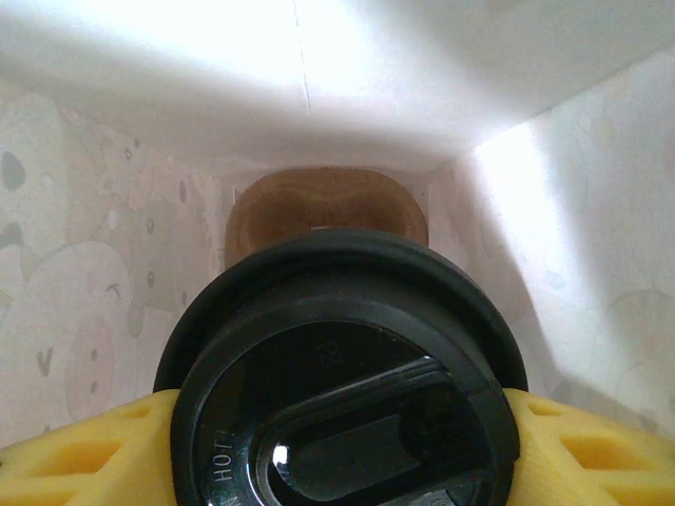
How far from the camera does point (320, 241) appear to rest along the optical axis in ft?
0.286

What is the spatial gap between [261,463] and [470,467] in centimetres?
3.9

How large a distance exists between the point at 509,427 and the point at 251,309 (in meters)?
0.054

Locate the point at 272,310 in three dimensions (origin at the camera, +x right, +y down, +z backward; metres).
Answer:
(-0.012, 0.009, -0.074)

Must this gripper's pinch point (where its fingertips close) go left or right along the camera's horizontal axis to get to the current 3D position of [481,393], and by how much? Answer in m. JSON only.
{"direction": "right", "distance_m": 0.025}

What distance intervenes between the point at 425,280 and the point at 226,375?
45 millimetres

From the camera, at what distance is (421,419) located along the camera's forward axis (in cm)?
7.7

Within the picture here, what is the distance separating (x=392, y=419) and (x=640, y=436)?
42 mm

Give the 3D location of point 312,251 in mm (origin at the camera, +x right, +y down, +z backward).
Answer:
(-5, -1, -87)

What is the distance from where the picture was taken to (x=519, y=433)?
0.254 feet

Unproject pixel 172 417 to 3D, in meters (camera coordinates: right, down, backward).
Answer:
(-0.033, 0.032, -0.082)

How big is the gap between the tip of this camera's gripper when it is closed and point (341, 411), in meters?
0.018

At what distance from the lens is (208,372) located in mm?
76

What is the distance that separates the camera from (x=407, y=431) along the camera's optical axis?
0.078 metres

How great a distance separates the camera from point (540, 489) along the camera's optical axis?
70 mm

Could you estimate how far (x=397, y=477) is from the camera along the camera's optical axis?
0.260ft

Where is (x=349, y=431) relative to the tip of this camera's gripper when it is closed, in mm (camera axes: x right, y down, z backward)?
(2, -2, 15)

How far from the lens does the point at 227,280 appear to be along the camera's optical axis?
0.293ft

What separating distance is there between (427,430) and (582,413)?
3.0cm

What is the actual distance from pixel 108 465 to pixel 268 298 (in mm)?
37

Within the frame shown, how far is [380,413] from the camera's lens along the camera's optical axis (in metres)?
0.077
